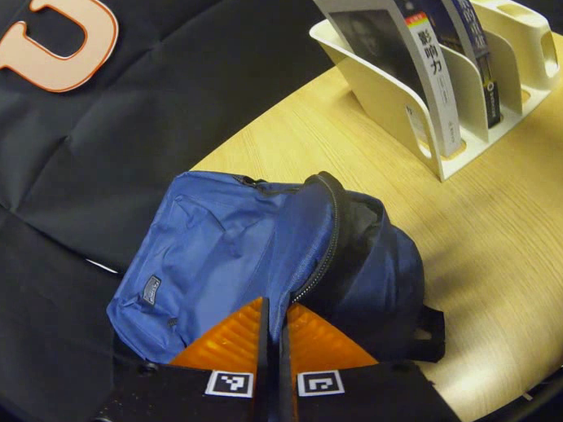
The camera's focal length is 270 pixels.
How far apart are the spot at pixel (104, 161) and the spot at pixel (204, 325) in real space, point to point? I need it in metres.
The segment joining the spot at pixel (104, 161) and the spot at pixel (204, 325) has a length of 0.568 m.
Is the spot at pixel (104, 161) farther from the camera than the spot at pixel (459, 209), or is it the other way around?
Between the spot at pixel (104, 161) and the spot at pixel (459, 209), the more distant from the lens is the spot at pixel (104, 161).
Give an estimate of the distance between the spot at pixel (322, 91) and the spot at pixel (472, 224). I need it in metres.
Taking depth into account, the spot at pixel (322, 91) and the spot at pixel (472, 224) are 0.451 m apart.
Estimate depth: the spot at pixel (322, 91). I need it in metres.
The spot at pixel (322, 91) is at a depth of 0.523 m.
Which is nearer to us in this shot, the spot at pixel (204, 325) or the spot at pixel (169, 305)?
From the camera's viewpoint, the closer of the spot at pixel (204, 325) and the spot at pixel (169, 305) is the spot at pixel (204, 325).
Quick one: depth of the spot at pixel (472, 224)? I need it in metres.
The spot at pixel (472, 224) sits 0.227 m from the camera.
